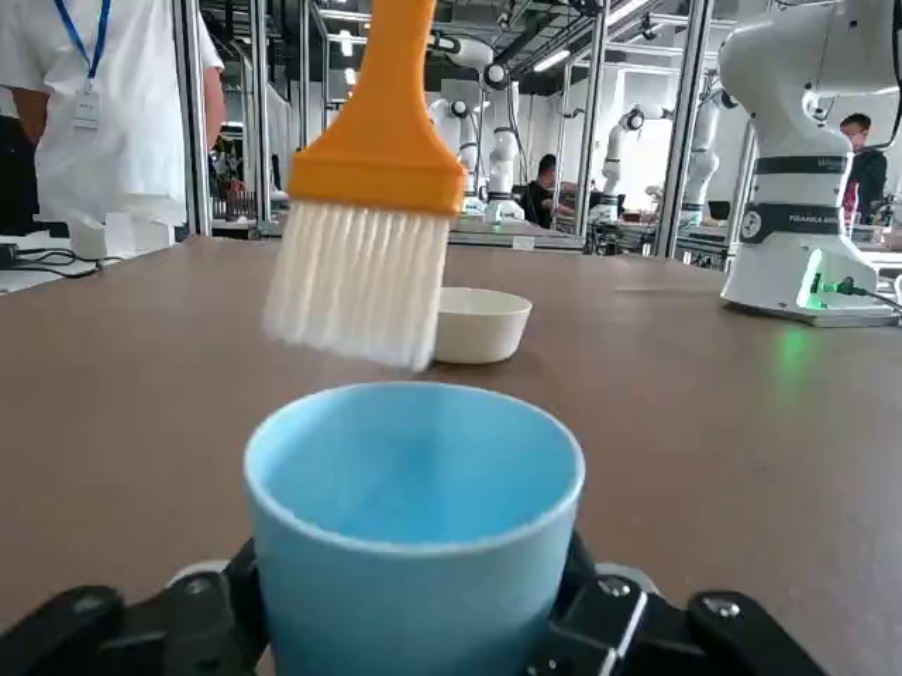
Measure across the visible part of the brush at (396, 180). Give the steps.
Actual size ≈ 5.0 cm
Edges: (294, 160), (462, 194)
Apparent size = √((462 − 294)² + (194 − 160)²) = 171 px
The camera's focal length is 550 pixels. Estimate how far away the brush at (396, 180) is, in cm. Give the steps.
Distance = focal length × actual size ÷ apparent size = 550 × 5.0 ÷ 171 = 16.1 cm
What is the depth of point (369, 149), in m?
0.153
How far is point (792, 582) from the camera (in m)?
0.211
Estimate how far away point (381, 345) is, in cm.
15.1
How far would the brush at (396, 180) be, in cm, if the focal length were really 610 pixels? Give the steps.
Distance = focal length × actual size ÷ apparent size = 610 × 5.0 ÷ 171 = 17.8 cm
